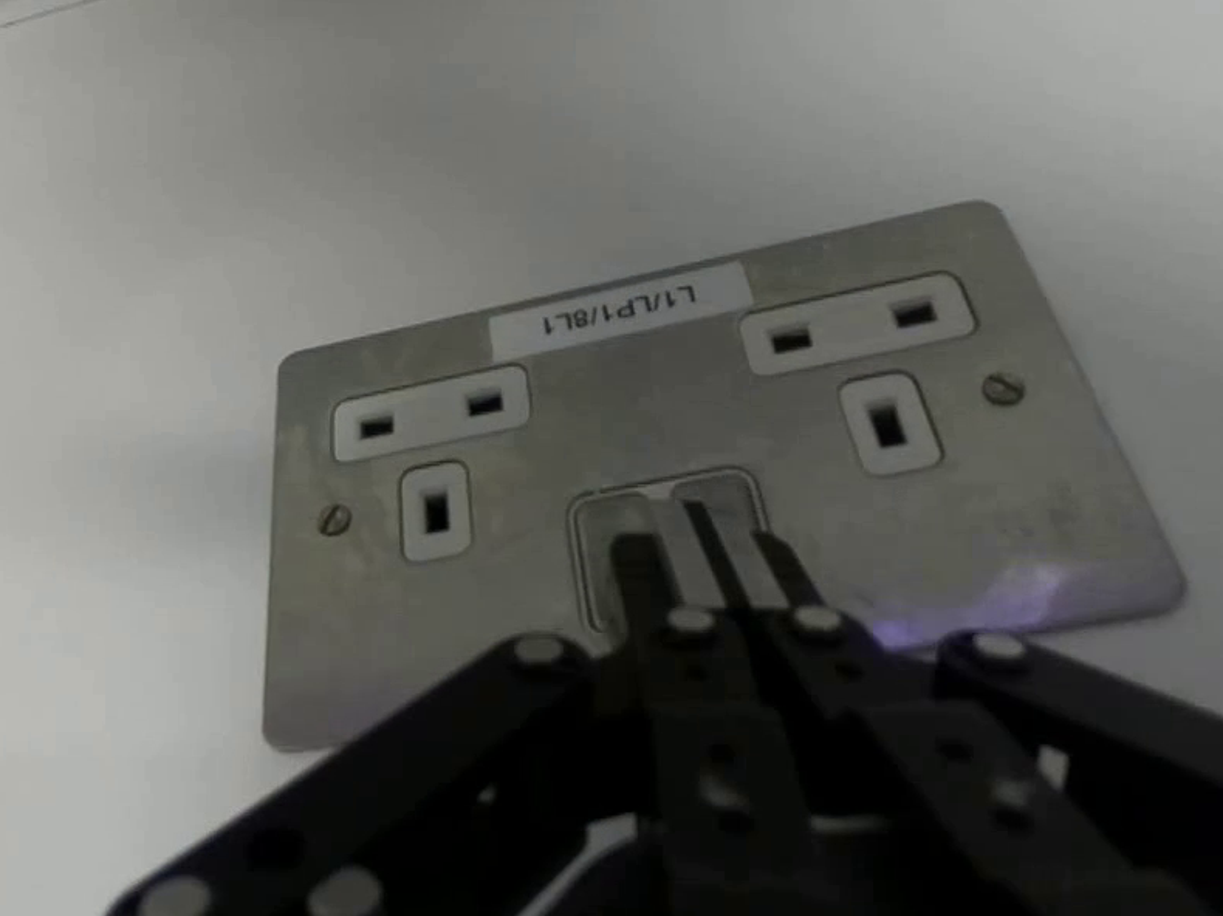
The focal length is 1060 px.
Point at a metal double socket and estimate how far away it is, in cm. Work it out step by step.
Location: (626, 424)
Opposite edges: (271, 535), (1098, 403)
Span in pixels = √((1098 - 271)² + (535 - 403)²) = 837 px
True span ≈ 14.5 cm
Distance = focal length × true span / span in pixels = 1060 × 14.5 / 837 = 18.4 cm
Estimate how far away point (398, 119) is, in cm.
25.8
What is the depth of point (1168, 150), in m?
0.20
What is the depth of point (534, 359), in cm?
20.8
